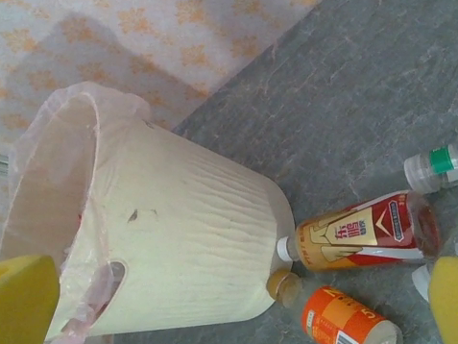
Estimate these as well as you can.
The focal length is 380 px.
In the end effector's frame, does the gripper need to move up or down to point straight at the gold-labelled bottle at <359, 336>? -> Go down.
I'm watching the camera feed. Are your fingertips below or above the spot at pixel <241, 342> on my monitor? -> The fingertips appear above the spot at pixel <241, 342> in the photo.
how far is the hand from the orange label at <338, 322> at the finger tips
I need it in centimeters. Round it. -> roughly 33 centimeters
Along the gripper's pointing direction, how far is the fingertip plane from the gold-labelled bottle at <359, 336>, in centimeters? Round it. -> Estimated 16 centimeters.
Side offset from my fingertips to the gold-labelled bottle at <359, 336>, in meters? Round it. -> About 0.11 meters right, I think.
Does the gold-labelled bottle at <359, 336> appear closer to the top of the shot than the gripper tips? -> No.
